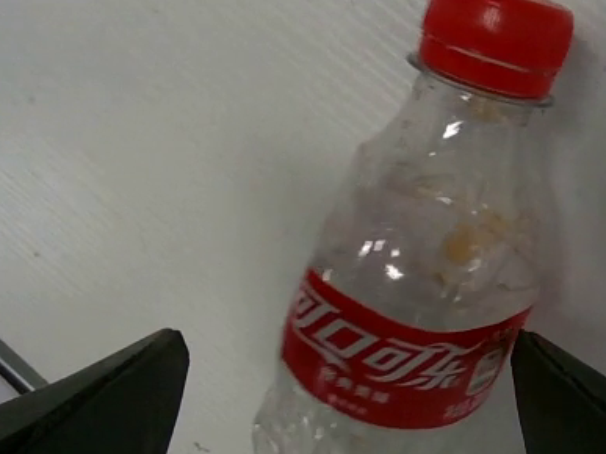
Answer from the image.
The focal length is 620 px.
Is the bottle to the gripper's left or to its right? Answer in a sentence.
To center on the bottle, the arm must translate right.
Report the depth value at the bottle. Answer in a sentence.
The distance from the camera to the bottle is 129 mm.
